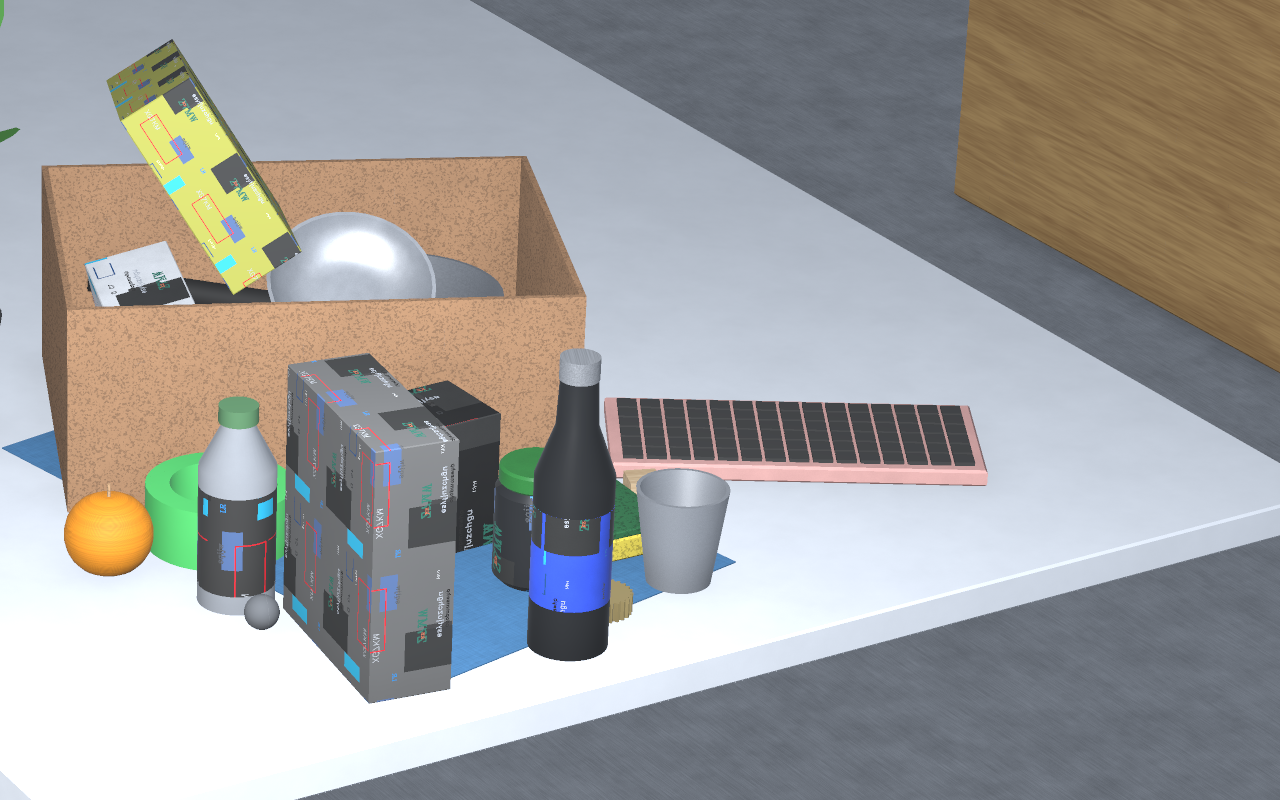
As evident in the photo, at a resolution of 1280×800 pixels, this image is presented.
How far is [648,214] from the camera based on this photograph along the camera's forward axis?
4.318m

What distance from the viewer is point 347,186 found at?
394.2 cm

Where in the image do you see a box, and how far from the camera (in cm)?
[202,167], 368.5 cm

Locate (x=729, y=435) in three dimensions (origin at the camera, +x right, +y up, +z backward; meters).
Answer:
(0.072, -0.029, -3.845)

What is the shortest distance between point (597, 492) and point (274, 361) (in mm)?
345

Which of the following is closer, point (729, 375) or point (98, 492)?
point (98, 492)

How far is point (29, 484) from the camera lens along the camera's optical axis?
373.7cm

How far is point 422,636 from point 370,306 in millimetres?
345

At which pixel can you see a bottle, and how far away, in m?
(236, 512), 3.513 m

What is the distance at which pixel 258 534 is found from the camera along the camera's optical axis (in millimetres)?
3527

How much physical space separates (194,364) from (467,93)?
973 millimetres

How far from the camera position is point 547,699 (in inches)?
135.90

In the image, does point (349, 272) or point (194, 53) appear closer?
point (349, 272)

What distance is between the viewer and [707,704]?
4858 mm

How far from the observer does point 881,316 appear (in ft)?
13.543

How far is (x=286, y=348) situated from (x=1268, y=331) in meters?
2.275

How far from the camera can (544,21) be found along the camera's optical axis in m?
6.719

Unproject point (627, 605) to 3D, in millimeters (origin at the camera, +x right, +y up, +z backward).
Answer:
(-9, -154, -3569)
